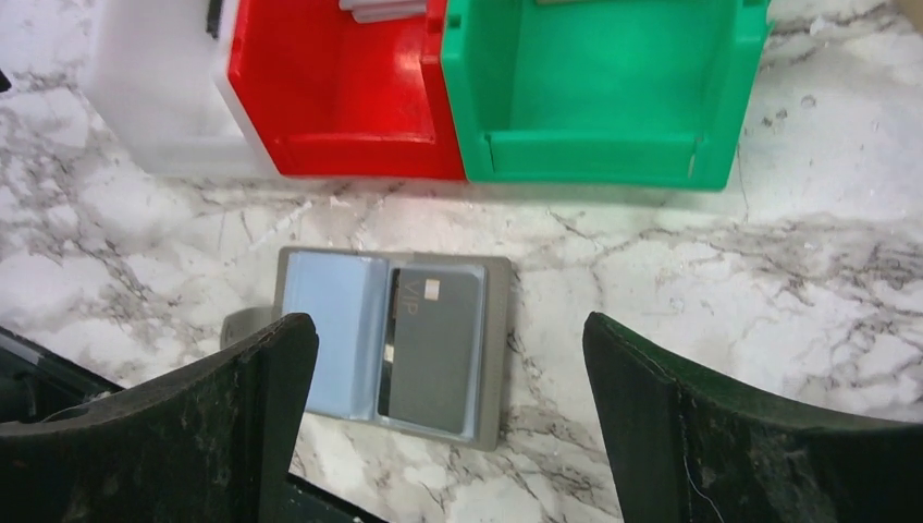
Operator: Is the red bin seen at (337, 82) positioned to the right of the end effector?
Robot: Nope.
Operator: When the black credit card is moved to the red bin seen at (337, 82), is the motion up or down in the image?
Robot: Up.
